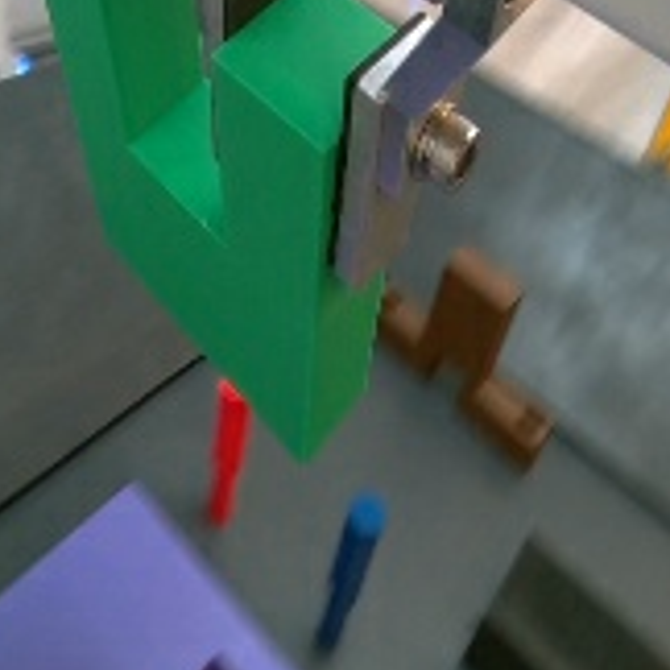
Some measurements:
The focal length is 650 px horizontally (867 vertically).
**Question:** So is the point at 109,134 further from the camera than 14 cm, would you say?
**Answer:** Yes

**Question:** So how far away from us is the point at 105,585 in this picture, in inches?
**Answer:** 13.9 in, roughly.

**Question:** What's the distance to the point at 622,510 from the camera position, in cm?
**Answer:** Looks like 57.9 cm.

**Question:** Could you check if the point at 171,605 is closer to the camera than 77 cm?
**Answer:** Yes

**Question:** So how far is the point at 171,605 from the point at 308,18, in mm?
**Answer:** 291 mm

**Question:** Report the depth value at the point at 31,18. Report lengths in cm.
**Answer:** About 84.2 cm from the camera.

